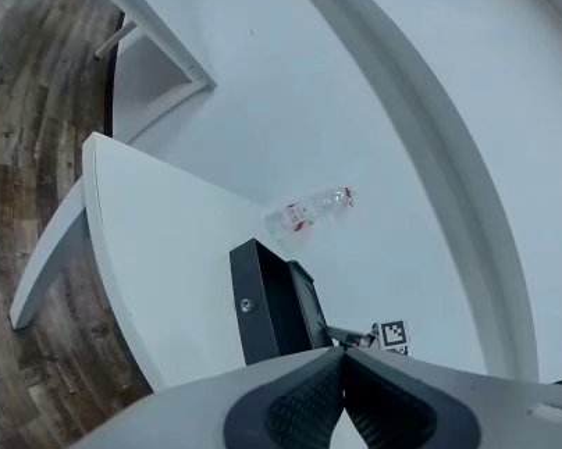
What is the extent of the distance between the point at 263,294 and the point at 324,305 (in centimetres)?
45.1

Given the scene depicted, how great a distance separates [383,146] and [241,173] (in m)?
0.53

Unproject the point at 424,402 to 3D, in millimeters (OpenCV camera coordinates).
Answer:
(41, 56, 41)

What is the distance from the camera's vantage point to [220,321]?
0.28 metres

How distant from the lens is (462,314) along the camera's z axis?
0.54 metres

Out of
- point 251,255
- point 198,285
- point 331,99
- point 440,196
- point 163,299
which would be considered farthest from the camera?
point 331,99

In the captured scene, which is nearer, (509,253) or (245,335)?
(245,335)

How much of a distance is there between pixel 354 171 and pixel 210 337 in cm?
65.8

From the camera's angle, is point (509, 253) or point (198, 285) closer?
point (198, 285)

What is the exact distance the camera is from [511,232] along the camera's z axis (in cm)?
39.3

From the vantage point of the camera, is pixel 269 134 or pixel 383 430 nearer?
pixel 383 430

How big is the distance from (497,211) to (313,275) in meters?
0.65

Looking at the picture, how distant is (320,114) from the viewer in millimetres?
750

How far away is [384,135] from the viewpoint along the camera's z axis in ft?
2.25

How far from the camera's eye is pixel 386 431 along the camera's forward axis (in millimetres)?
55

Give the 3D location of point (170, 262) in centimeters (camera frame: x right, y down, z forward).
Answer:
(-13.5, 4.2, 25.1)

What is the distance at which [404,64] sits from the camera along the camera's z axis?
24.73 inches

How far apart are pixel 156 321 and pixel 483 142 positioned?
0.86 meters

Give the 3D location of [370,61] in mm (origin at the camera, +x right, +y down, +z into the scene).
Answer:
(328, -700, 723)

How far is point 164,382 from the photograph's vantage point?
158 millimetres

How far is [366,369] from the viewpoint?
7.1cm

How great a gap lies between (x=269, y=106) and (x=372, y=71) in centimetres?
44.0

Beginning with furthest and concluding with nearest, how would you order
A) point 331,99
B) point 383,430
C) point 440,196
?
point 331,99 > point 440,196 > point 383,430
